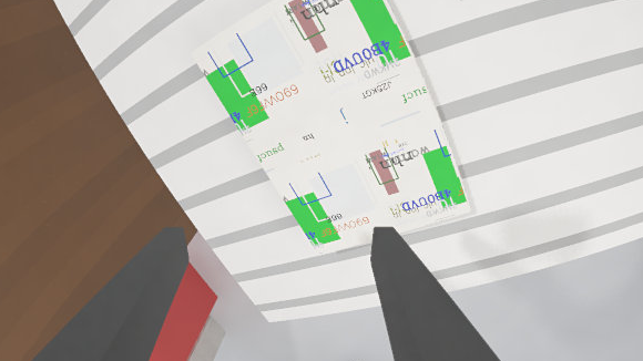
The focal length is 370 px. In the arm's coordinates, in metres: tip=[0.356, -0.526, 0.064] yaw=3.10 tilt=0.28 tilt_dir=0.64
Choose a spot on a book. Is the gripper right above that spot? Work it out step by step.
Book: pixel (337, 110)
Where the gripper would land: (333, 114)
Gap right in the image ≈ 0.003 m
Gap up in the image ≈ 0.003 m
Image right, in the arm's axes = (cos(yaw), sin(yaw)) = (cos(3.10), sin(3.10)) = (-0.999, 0.042)
Image up, in the arm's axes = (-sin(yaw), cos(yaw)) = (-0.042, -0.999)
Move = gap right × image right + gap up × image up = 0.003 × (-0.999, 0.042) + 0.003 × (-0.042, -0.999) = (-0.003, -0.003) m
New position = tip + move = (0.356, -0.526) + (-0.003, -0.003) = (0.353, -0.529) m
Distance to move = √((-0.003)² + (-0.003)²) = 0.004 m
Lined up (within 0.02 m)? 0.004 < 0.02, so yes
